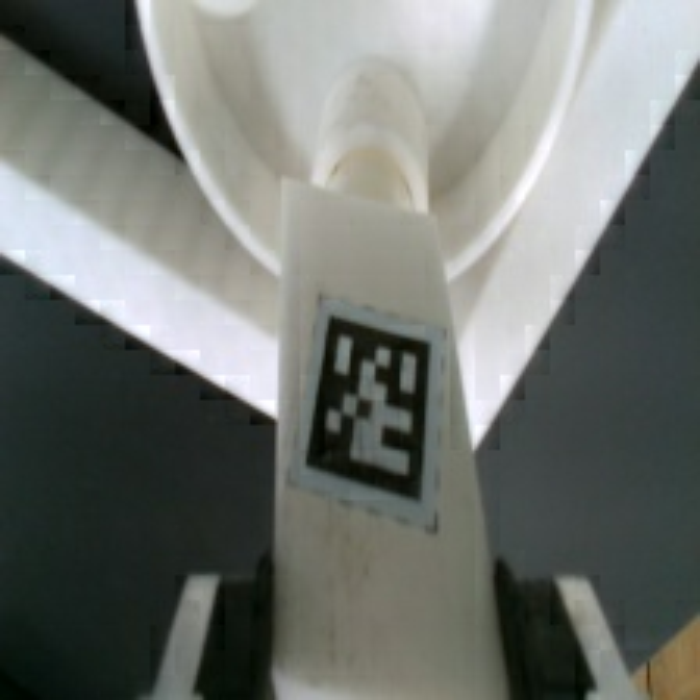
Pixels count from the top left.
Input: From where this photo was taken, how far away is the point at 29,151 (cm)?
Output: 13.6 centimeters
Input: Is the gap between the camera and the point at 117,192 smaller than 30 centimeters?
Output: yes
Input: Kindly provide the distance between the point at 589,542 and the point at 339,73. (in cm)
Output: 16.8 centimeters
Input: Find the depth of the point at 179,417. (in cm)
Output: 21.3 centimeters
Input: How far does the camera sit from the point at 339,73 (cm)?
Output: 14.6 centimeters
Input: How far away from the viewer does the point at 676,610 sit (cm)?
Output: 24.3 centimeters
